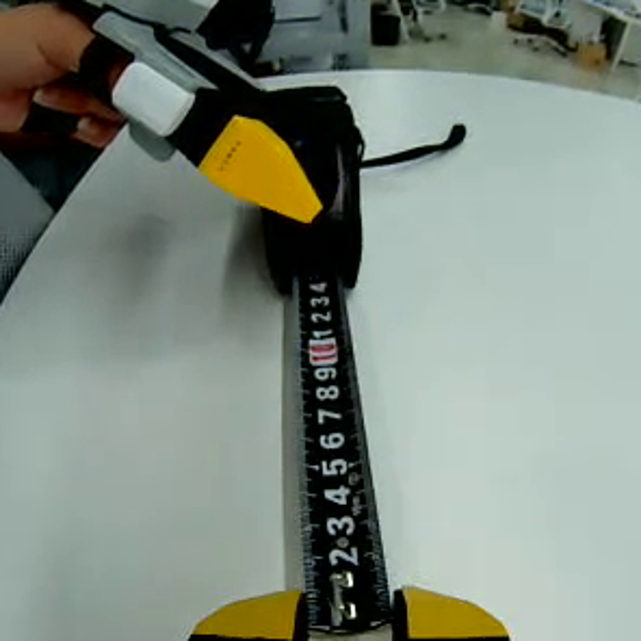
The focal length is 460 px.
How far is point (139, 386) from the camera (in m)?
0.188
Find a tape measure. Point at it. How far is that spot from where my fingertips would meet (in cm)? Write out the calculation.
Where the fingertips would meet: at (365, 570), depth ≈ 12.5 cm
Tape measure: at (343, 548), depth ≈ 11.4 cm
Ahead = object depth - fingertip depth = 11.4 - 12.5 = -1.1 cm
Right of the fingertips ≈ -0.6 cm
Down from the fingertips ≈ -1.2 cm
Distance = √(ahead² + right² + down²) = √((-1.1)² + (-0.6)² + (-1.2)²) = 1.7 cm
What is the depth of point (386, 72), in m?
0.475
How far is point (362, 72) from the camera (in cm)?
47.8
